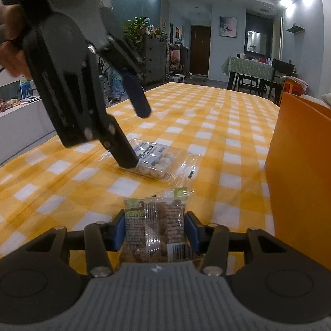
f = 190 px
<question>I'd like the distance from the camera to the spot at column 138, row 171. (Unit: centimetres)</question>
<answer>About 21.4 centimetres.</answer>
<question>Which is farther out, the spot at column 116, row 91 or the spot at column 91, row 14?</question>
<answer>The spot at column 116, row 91.</answer>
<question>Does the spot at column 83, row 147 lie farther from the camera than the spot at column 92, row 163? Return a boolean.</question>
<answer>True</answer>
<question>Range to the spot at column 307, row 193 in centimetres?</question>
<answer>About 11.3 centimetres.</answer>
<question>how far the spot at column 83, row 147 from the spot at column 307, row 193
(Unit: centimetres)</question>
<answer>About 28.3 centimetres.</answer>
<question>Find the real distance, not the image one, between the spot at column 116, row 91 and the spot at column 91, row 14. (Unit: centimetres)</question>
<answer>About 263.7 centimetres.</answer>
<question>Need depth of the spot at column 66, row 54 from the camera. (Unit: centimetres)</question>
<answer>About 6.8 centimetres.</answer>
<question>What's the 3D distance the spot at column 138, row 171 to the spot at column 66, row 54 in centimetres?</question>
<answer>About 15.8 centimetres.</answer>
